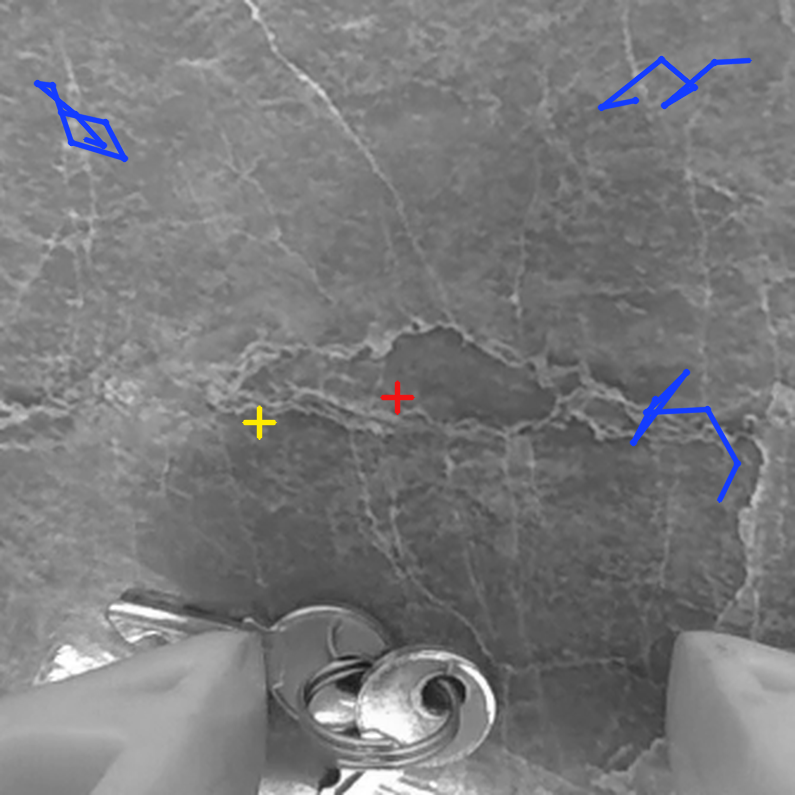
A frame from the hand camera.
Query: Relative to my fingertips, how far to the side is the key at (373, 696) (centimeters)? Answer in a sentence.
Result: My estimate is 1.0 cm to the left.
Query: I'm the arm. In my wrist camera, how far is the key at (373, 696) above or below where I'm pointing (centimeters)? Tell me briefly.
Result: Roughly 0.3 cm down.
